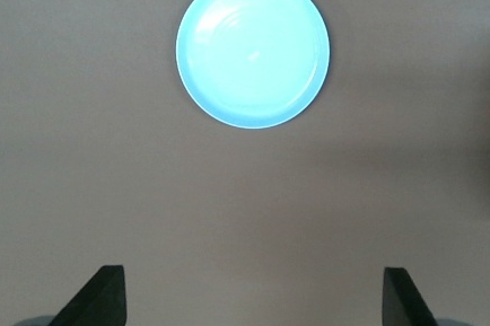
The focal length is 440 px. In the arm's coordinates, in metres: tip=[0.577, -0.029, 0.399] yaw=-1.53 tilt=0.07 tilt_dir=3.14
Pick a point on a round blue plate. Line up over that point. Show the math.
Round blue plate: pixel (253, 49)
Going straight down, the gripper lands at: (274, 126)
Offset right in the image ≈ -0.023 m
Offset up in the image ≈ 0.097 m
Image right, in the arm's axes = (cos(yaw), sin(yaw)) = (cos(-1.53), sin(-1.53)) = (0.041, -0.999)
Image up, in the arm's axes = (-sin(yaw), cos(yaw)) = (0.999, 0.041)
Move = offset right × image right + offset up × image up = -0.023 × (0.041, -0.999) + 0.097 × (0.999, 0.041) = (0.096, 0.027) m
Target = tip + move = (0.577, -0.029) + (0.096, 0.027) = (0.673, -0.002) m
Distance to move = √(0.096² + 0.027²) = 0.100 m
Lined up already (within 0.02 m)? 0.100 ≥ 0.02, so no
